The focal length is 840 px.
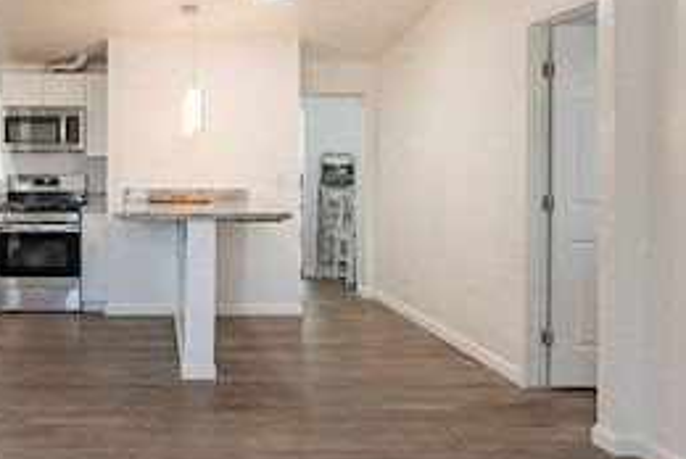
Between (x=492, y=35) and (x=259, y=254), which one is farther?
(x=259, y=254)

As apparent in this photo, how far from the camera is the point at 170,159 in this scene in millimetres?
6867

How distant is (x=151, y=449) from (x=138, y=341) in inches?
90.0

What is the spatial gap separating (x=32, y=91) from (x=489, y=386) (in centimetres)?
435

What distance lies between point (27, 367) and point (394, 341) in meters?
2.60

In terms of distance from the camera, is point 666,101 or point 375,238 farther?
point 375,238

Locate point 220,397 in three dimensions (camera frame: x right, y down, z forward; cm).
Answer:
(-67, 89, 452)

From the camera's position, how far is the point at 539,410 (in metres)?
4.65

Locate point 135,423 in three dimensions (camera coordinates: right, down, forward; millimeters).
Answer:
(-993, 926, 3964)

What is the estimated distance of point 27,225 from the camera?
6.60 meters

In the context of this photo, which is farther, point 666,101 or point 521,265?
point 521,265

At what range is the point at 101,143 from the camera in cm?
707

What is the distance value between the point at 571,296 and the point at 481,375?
69 cm

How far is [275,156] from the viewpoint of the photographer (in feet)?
23.2

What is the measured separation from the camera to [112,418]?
4.02 m

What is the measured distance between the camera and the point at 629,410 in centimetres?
394

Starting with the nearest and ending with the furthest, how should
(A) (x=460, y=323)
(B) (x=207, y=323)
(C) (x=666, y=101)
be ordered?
1. (C) (x=666, y=101)
2. (B) (x=207, y=323)
3. (A) (x=460, y=323)

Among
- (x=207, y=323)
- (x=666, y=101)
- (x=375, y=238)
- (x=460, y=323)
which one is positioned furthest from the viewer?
(x=375, y=238)

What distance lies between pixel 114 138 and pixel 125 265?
1.07 m

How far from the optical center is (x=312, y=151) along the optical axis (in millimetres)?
10215

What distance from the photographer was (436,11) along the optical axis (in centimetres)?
648

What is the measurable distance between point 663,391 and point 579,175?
1.59m

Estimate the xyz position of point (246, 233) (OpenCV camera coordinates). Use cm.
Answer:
(-83, 3, 707)
